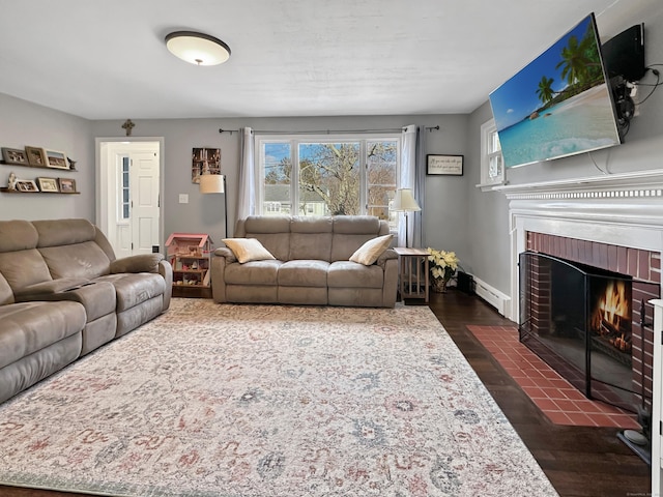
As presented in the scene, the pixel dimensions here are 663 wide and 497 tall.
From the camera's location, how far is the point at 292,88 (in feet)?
12.1

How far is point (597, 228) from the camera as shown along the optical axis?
6.81 ft

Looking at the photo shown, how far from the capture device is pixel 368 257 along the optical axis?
3779 millimetres

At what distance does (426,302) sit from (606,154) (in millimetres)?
2275

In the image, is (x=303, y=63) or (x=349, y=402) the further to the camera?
(x=303, y=63)

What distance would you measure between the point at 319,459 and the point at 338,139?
4173 mm

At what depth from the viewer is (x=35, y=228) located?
9.87 feet

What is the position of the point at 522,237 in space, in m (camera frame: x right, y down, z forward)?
(1.69, -0.10, 3.07)

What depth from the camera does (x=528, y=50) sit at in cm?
279

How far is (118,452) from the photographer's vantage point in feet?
4.78

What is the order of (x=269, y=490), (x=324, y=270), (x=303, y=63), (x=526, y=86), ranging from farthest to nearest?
(x=324, y=270) > (x=303, y=63) > (x=526, y=86) > (x=269, y=490)

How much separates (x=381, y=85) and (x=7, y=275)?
143 inches

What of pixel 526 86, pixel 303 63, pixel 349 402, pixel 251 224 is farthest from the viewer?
pixel 251 224

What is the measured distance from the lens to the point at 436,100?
4.11 metres

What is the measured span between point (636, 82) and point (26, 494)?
10.8 ft

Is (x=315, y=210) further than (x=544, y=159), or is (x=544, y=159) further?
(x=315, y=210)

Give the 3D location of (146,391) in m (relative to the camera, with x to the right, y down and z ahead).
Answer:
(-1.05, 0.81, 1.97)

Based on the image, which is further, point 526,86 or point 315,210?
point 315,210

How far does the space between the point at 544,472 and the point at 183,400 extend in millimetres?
1716

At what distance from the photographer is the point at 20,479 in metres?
1.31

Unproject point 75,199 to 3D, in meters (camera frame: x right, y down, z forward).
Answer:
(-3.61, -0.69, 4.90)

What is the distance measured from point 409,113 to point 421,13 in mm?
2435

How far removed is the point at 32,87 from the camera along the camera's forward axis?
3.74m
